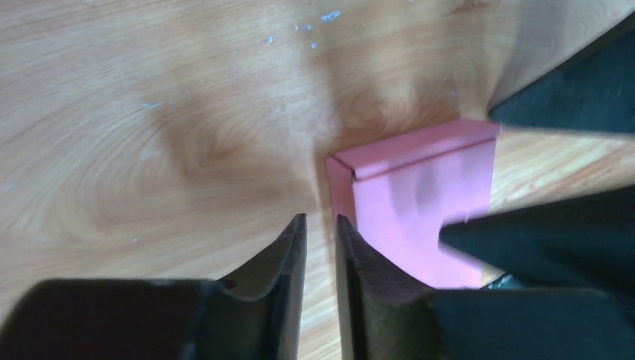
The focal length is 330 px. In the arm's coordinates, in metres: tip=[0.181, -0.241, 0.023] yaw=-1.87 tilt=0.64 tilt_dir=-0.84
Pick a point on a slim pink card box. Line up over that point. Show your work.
Slim pink card box: at (411, 181)
Going straight down, the gripper lands at: (308, 207)
Error right in the picture ≈ 0.040 m
Error up in the picture ≈ 0.019 m
Picture right, in the arm's axes = (cos(yaw), sin(yaw)) = (cos(-1.87), sin(-1.87)) = (-0.295, -0.956)
Picture up, in the arm's axes = (-sin(yaw), cos(yaw)) = (0.956, -0.295)
Move = error right × picture right + error up × picture up = 0.040 × (-0.295, -0.956) + 0.019 × (0.956, -0.295) = (0.006, -0.044) m
New position = tip + move = (0.181, -0.241) + (0.006, -0.044) = (0.187, -0.285) m
Distance to move = √(0.006² + (-0.044)²) = 0.044 m
Lined up before the move (within 0.02 m)? 0.044 ≥ 0.02, so no
